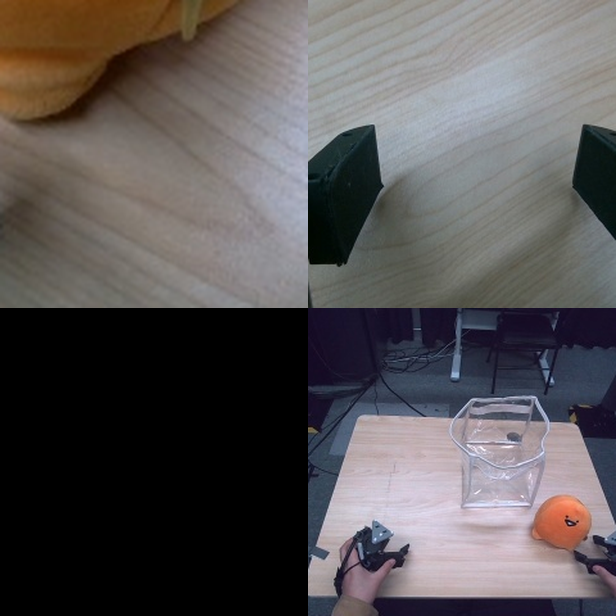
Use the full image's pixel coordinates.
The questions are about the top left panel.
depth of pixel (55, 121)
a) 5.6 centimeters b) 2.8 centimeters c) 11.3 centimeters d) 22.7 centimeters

c

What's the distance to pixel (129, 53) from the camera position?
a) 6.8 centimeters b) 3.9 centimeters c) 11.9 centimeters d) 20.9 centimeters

c

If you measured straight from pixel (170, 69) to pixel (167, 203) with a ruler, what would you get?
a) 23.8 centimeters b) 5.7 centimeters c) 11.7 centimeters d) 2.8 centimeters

d

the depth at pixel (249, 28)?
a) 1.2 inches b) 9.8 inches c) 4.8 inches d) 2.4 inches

c

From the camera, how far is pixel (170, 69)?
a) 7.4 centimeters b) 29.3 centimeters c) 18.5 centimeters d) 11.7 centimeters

d

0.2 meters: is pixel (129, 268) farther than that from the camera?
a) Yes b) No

b

